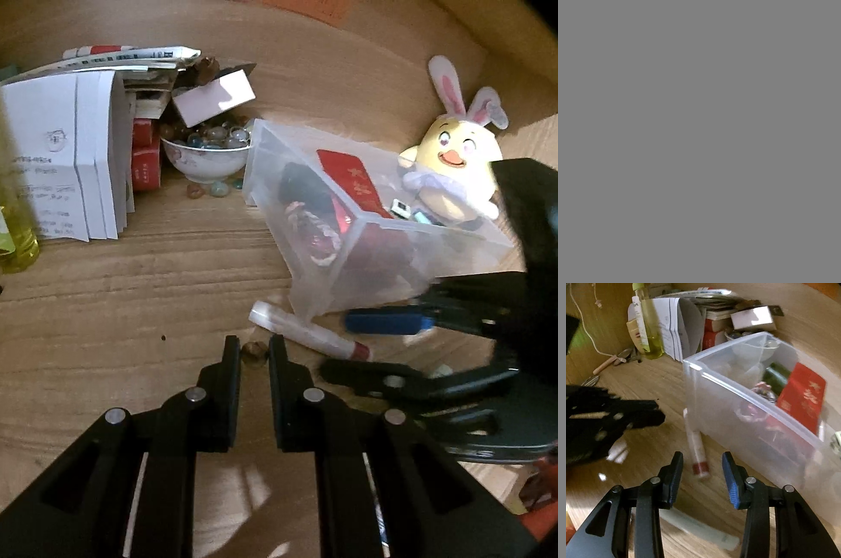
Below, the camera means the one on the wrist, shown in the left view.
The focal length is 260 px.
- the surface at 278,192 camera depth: 7.1 in
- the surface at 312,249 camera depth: 5.8 in
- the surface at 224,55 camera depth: 8.4 in
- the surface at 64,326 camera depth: 4.9 in
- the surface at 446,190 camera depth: 12.0 in
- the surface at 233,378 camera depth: 3.5 in
